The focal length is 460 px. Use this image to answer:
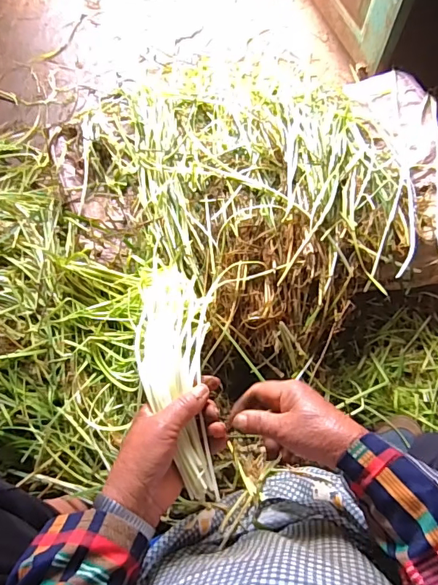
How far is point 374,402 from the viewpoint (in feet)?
2.61

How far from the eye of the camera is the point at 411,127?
0.86 metres

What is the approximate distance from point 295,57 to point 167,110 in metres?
0.46

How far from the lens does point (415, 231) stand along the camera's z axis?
76.4cm

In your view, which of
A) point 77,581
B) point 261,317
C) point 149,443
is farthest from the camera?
point 261,317

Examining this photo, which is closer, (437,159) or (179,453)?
(179,453)

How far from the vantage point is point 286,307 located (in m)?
0.68

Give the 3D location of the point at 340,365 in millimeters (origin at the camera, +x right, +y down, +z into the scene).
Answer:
(218, 131, 817)

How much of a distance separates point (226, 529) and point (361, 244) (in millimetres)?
477

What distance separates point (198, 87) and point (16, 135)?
1.484 ft

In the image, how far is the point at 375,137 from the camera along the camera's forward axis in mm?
859

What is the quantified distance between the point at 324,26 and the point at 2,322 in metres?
1.03

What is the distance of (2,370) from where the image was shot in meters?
0.66

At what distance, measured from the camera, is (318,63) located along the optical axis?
1.11 m

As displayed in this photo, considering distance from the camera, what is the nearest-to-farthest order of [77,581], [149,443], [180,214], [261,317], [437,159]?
[77,581]
[149,443]
[261,317]
[180,214]
[437,159]

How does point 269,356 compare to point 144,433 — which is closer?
point 144,433

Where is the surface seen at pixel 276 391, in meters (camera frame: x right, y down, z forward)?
(0.057, 0.098, 0.451)

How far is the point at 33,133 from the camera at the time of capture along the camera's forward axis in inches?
40.40

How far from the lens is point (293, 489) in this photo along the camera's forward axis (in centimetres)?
55.6

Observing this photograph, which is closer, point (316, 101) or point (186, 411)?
point (186, 411)

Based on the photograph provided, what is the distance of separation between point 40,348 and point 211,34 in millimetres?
897

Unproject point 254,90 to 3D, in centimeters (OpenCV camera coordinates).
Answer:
(6.8, -38.1, 85.8)

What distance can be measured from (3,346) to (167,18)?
95.0cm
